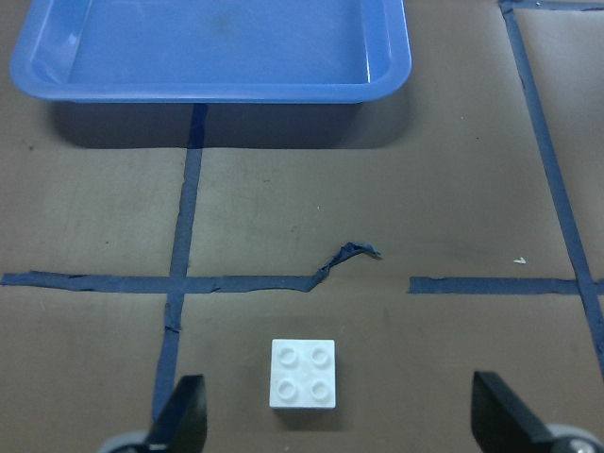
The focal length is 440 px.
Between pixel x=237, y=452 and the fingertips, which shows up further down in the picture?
Pixel x=237, y=452.
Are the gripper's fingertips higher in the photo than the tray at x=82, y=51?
No.
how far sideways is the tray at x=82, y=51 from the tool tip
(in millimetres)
Left: 177mm.
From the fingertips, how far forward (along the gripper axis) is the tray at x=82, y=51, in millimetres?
179mm.
